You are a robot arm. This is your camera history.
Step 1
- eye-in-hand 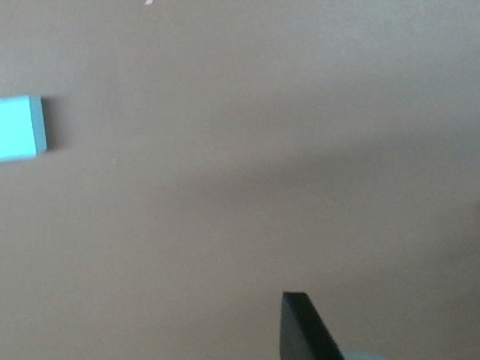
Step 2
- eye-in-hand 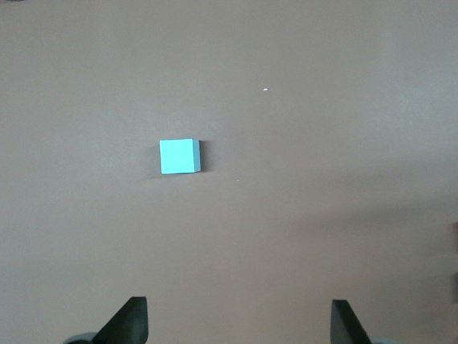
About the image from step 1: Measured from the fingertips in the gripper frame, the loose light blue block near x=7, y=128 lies 5.9 inches left, 1.4 inches up and 13.0 inches forward.
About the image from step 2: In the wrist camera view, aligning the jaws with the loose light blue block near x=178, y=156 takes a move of 5.2 inches left and 3.9 inches up.
